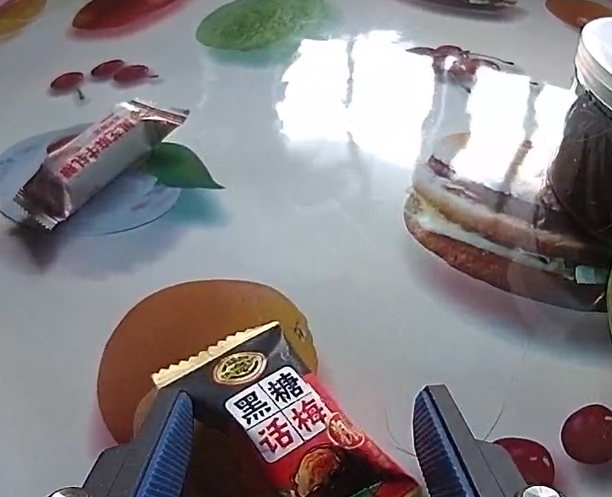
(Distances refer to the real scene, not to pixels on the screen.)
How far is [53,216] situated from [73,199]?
1.0cm

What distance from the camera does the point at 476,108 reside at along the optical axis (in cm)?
21.8

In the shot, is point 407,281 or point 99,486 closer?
point 99,486

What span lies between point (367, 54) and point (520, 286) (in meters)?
0.152

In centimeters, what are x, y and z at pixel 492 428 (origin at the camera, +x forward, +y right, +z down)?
(12.7, 5.0, 4.8)

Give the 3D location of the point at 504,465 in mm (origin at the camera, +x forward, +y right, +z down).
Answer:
(84, 36, 39)

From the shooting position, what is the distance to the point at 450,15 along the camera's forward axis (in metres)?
0.281

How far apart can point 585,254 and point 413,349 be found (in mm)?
73

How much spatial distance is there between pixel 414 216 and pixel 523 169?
54mm

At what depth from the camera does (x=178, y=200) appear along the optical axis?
191 millimetres

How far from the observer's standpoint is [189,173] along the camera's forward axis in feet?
0.658

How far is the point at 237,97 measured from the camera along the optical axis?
0.234 m

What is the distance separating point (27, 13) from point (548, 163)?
0.396 metres

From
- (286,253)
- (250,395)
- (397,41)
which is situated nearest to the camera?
(250,395)

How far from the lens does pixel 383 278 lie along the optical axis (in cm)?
16.2

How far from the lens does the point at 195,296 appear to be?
0.532ft

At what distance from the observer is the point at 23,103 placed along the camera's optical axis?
255mm

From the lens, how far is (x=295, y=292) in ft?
0.527

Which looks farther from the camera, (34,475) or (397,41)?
(397,41)

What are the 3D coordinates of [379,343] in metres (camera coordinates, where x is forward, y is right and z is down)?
(0.147, 0.021, 0.027)

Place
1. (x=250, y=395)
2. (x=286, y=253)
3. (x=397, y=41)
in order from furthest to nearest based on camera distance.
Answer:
(x=397, y=41)
(x=286, y=253)
(x=250, y=395)

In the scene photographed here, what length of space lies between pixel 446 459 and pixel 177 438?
57mm

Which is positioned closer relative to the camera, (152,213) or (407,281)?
(407,281)
